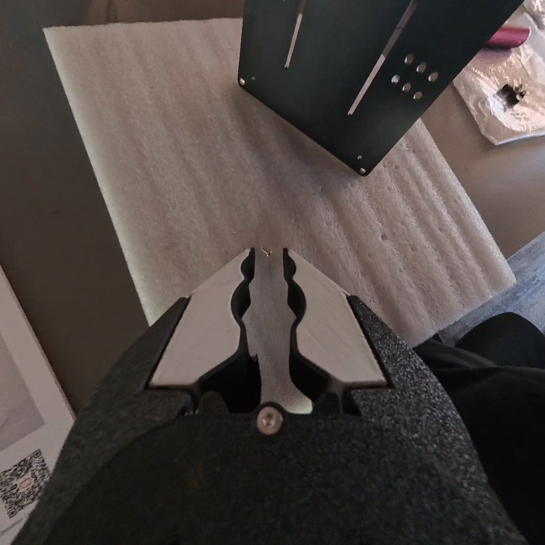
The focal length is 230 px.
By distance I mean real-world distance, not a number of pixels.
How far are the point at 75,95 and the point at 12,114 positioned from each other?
0.039 meters

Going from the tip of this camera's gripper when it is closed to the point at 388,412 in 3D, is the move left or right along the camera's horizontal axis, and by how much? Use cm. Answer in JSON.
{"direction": "right", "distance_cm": 2.9}

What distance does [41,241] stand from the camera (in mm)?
135

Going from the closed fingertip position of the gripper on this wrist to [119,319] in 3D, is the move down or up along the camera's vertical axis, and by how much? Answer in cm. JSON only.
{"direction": "down", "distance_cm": 4.2}

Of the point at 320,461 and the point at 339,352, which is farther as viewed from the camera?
the point at 339,352

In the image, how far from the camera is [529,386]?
0.459 ft

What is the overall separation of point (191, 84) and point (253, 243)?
0.138 meters

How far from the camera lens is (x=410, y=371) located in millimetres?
66

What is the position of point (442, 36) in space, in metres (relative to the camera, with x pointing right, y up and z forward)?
(0.080, 0.111, 0.107)

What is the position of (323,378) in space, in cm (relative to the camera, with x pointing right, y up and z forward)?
(1.5, -3.1, 6.6)

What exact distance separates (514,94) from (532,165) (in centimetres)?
9.1

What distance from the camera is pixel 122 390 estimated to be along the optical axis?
6.1 cm

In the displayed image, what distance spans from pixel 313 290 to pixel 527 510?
0.134m

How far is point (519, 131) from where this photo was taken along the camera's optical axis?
24.7cm

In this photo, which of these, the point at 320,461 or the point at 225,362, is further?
the point at 225,362

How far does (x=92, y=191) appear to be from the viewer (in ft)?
0.484

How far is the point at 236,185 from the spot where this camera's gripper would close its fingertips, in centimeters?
5.6

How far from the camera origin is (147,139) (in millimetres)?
160

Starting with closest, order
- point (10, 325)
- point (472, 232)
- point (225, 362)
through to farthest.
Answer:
point (225, 362)
point (10, 325)
point (472, 232)

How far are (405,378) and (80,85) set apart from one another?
25.4 centimetres

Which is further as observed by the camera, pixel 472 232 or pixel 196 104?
pixel 472 232

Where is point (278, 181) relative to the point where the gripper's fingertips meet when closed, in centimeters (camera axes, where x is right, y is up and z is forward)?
(0.5, 5.4, 2.0)

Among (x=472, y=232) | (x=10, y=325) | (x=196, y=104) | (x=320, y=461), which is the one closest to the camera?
(x=320, y=461)

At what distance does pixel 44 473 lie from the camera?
0.112 metres

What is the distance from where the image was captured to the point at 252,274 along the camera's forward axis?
0.131 metres

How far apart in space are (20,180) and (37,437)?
146mm

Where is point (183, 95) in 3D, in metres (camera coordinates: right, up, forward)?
(-0.068, 0.135, 0.174)
